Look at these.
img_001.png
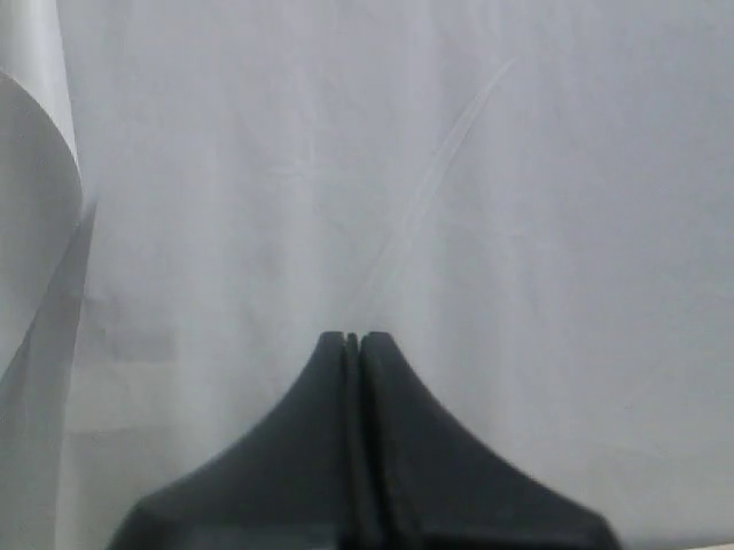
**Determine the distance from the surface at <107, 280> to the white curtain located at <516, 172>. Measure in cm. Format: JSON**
{"result_cm": 47.8}

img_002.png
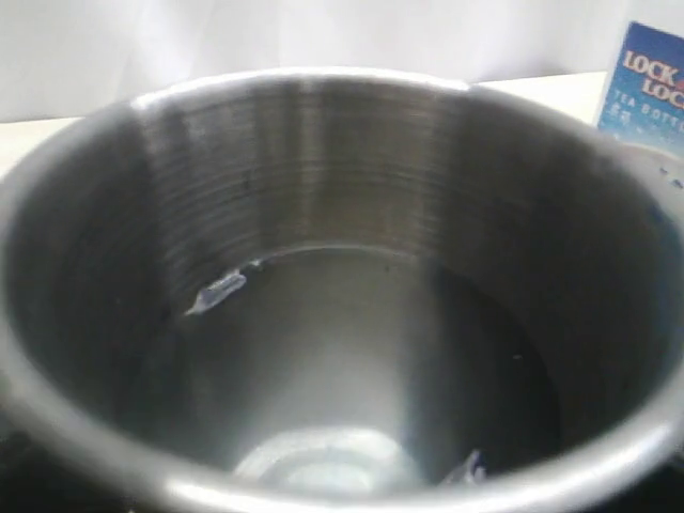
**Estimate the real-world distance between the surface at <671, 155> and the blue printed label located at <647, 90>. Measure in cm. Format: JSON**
{"result_cm": 2.1}

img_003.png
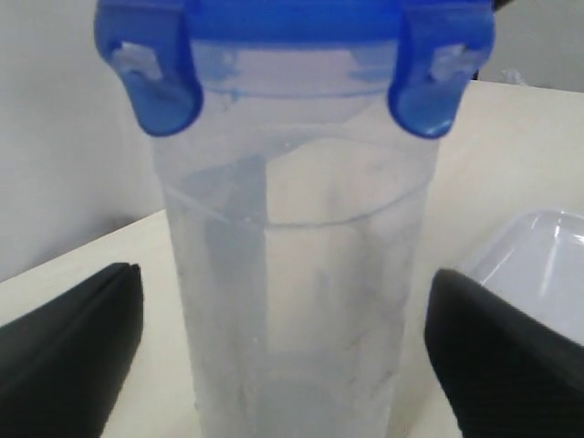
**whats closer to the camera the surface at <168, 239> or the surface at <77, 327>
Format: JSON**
{"result": "surface at <77, 327>"}

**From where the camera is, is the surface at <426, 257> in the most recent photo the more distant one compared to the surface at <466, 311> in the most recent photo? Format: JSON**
{"result": true}

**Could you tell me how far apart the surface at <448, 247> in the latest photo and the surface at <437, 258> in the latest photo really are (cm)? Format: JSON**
{"result_cm": 1.8}

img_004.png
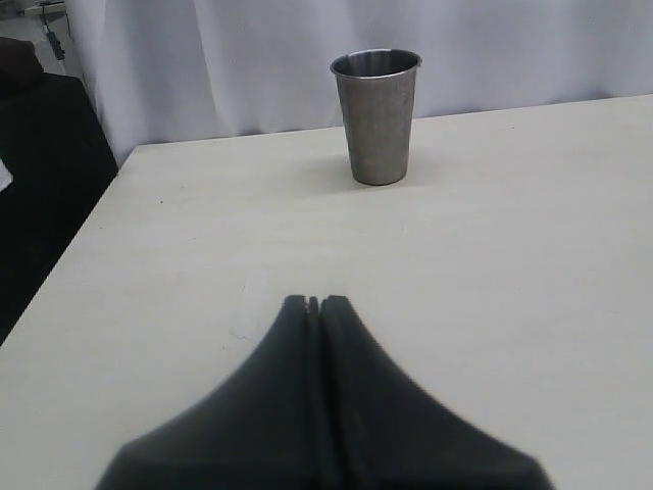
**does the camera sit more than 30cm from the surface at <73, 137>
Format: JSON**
{"result": true}

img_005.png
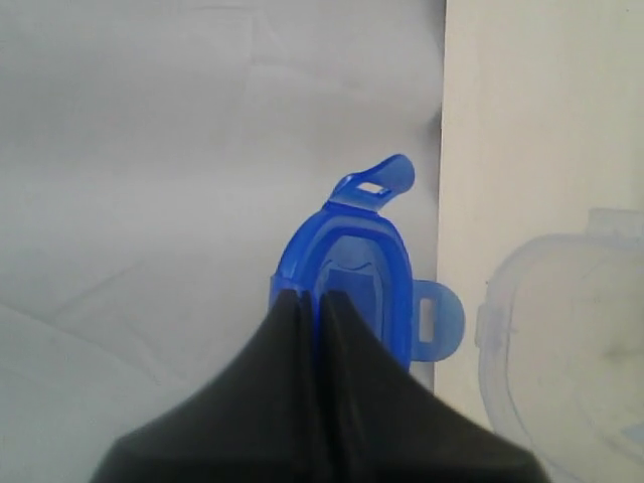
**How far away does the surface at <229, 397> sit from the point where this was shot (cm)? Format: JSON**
{"result_cm": 7.1}

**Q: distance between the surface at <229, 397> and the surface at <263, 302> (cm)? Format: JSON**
{"result_cm": 30.6}

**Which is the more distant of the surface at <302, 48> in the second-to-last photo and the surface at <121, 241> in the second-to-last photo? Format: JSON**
{"result": "surface at <302, 48> in the second-to-last photo"}

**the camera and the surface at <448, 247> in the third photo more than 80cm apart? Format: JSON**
{"result": false}

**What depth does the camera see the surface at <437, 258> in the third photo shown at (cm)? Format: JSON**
{"result_cm": 31.1}

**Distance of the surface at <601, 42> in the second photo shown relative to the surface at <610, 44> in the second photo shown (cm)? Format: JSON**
{"result_cm": 1.0}

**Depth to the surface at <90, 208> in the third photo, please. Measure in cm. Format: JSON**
{"result_cm": 34.8}

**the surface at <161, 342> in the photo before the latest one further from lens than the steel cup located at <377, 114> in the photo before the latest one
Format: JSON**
{"result": false}

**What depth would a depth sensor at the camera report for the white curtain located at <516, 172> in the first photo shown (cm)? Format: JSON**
{"result_cm": 68.1}

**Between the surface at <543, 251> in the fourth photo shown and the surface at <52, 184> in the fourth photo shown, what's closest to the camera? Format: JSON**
{"result": "surface at <543, 251> in the fourth photo shown"}

